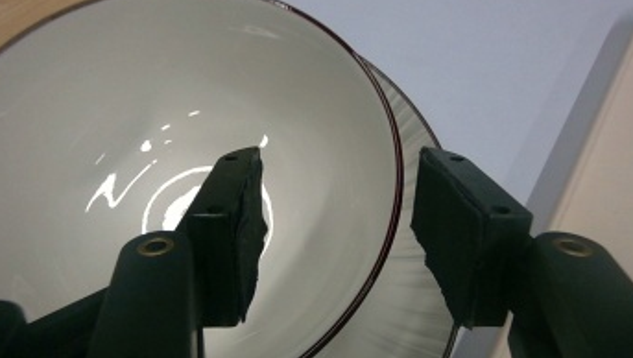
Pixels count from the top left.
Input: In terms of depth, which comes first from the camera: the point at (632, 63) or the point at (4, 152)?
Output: The point at (4, 152) is the nearer one.
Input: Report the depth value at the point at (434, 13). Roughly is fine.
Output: The camera is 223 mm from the point at (434, 13).
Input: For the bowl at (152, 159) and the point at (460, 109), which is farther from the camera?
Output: That would be the point at (460, 109).
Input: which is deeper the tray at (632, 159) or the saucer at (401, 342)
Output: The tray is deeper.
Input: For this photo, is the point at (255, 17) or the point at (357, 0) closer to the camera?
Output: The point at (255, 17) is closest.
